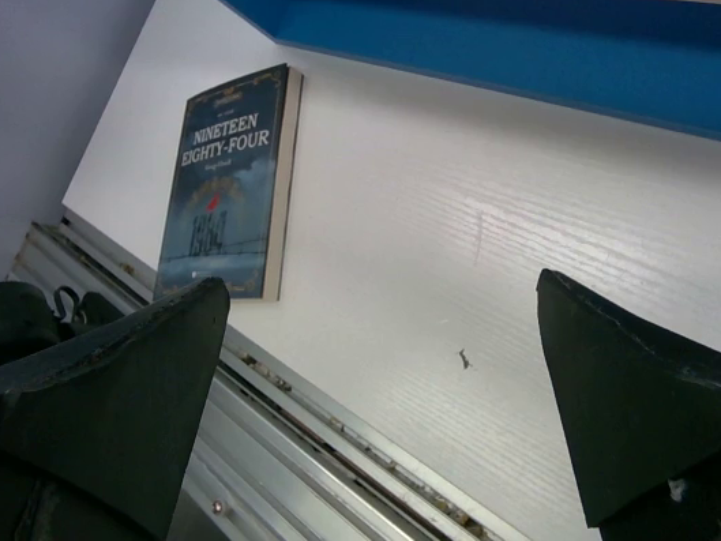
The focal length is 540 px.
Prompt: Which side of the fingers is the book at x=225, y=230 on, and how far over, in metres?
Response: Left by 0.142m.

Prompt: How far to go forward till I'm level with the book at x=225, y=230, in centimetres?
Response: 20.6cm.

